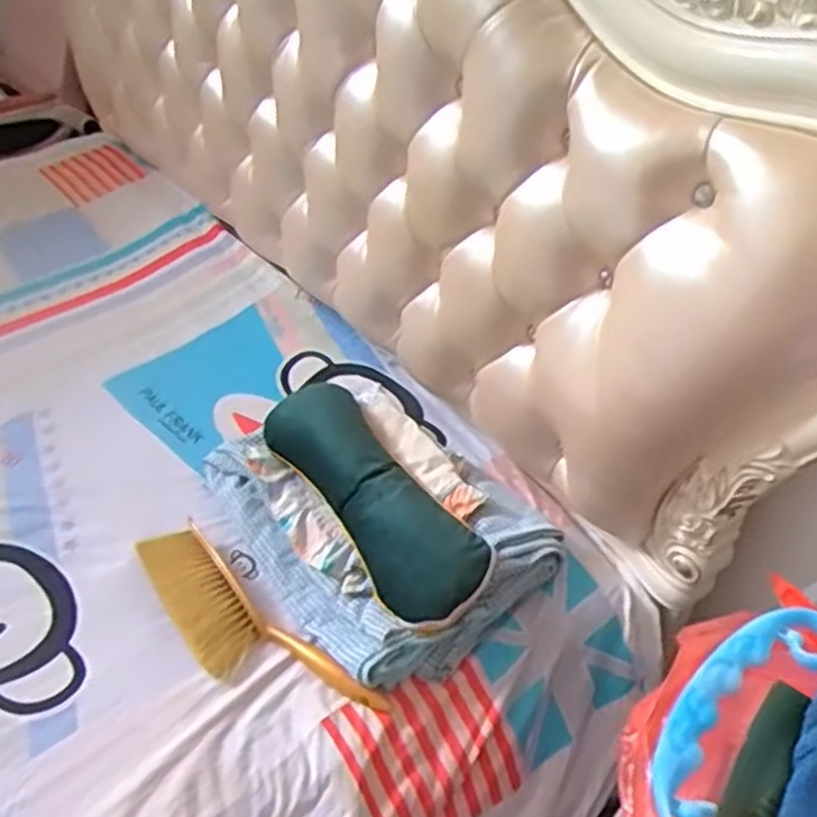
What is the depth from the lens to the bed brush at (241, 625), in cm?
99.5
